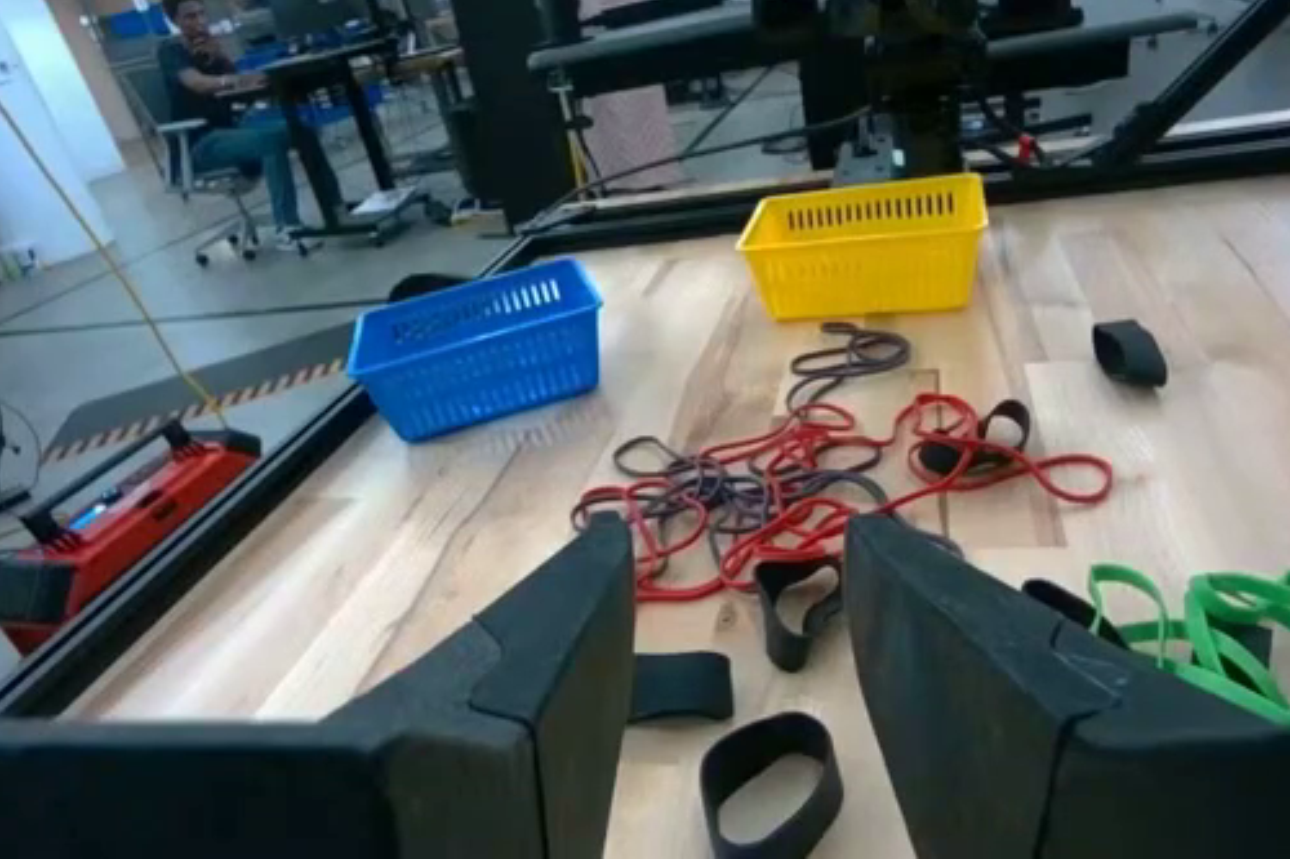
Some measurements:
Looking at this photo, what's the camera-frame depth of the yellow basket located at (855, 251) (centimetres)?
51.1
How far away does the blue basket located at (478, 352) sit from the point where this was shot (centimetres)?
48.1
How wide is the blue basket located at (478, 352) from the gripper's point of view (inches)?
5.4
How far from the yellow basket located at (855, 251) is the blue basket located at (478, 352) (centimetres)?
23.4
